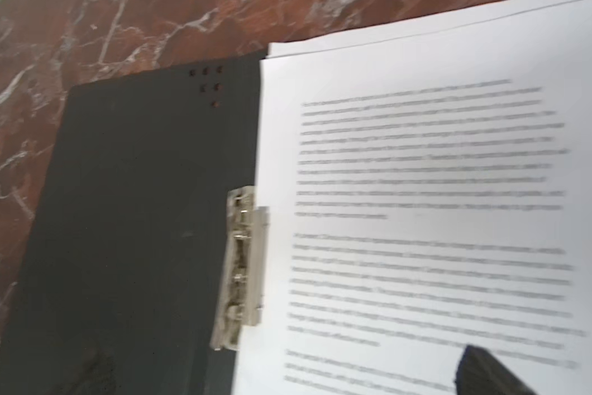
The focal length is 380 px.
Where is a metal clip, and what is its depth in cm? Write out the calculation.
Position in the image: (246, 219)
Opposite edges: (222, 266), (263, 271)
Size in pixels = √((263 − 222)² + (271 − 266)²) = 41 px
Actual size ≈ 2.9 cm
Distance from the camera = focal length × actual size ÷ size in pixels = 380 × 2.9 ÷ 41 = 26.9 cm
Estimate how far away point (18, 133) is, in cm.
46.1
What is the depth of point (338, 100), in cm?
25.5
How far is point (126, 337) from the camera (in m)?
0.29
